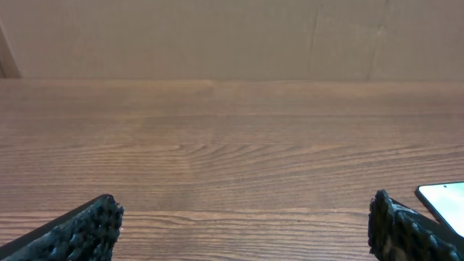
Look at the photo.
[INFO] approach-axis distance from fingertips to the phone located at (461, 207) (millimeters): 151
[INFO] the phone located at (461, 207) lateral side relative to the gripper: right
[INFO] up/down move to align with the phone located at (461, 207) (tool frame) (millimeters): 153 down
